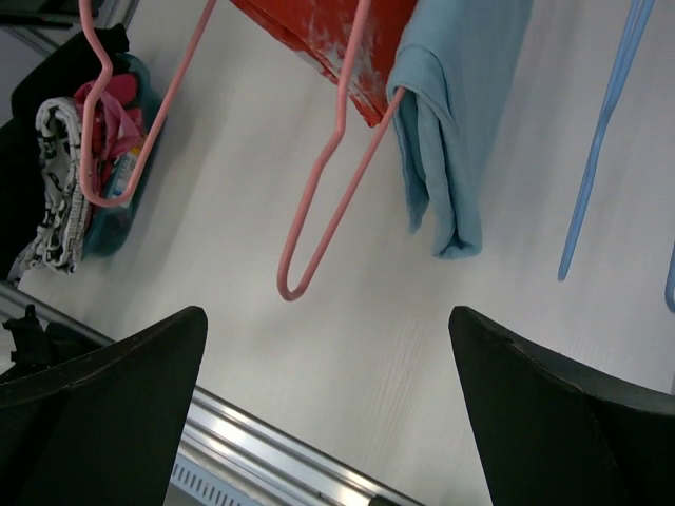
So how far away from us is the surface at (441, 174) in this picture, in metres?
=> 0.307
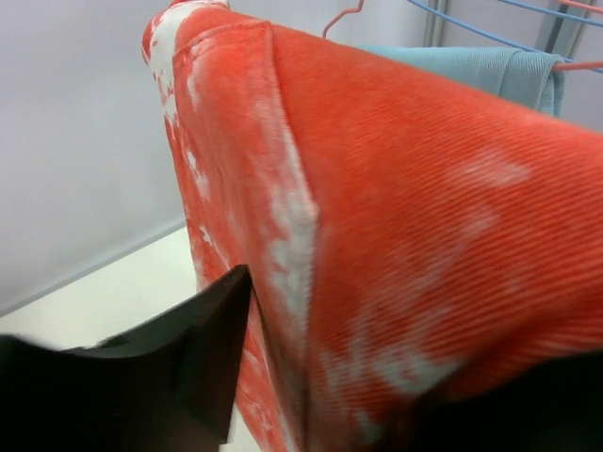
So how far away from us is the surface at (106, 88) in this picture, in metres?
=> 0.461
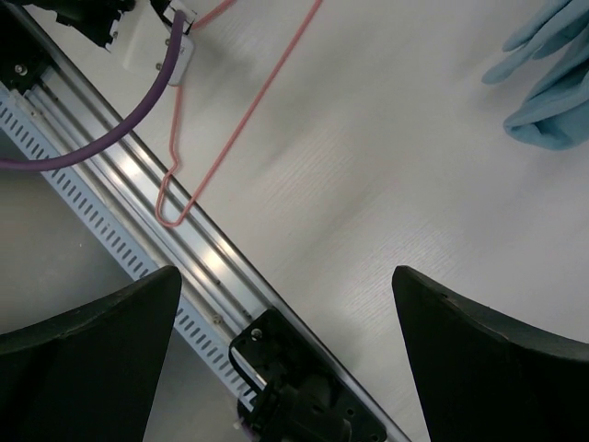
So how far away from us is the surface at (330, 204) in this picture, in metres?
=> 0.396
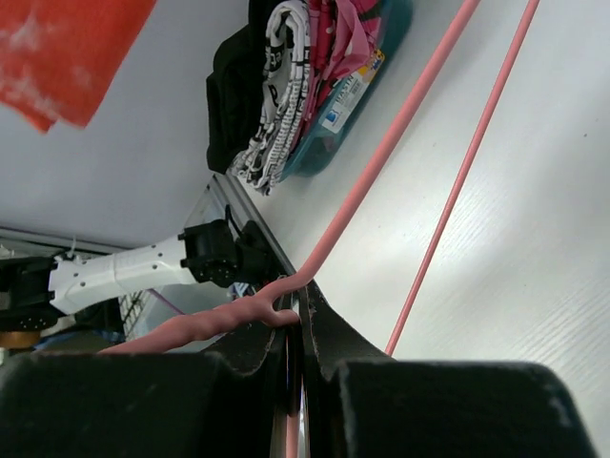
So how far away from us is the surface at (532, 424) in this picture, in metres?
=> 0.030
